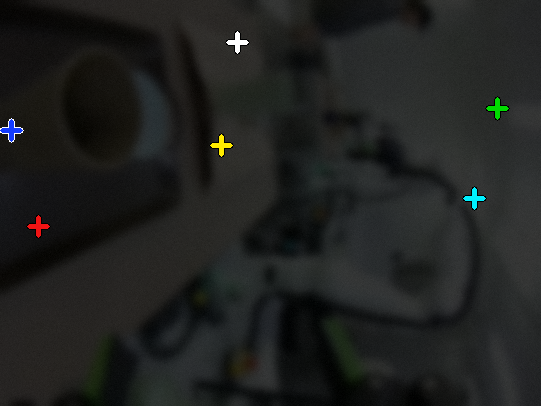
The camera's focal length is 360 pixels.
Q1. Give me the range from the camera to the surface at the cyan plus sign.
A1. 4177 mm

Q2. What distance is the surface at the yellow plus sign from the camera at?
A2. 766 mm

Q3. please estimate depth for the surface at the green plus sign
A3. 3185 mm

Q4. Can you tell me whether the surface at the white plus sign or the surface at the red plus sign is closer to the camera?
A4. The surface at the red plus sign

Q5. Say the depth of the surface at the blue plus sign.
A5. 219 mm

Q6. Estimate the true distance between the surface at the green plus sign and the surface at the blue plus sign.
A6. 4026 mm

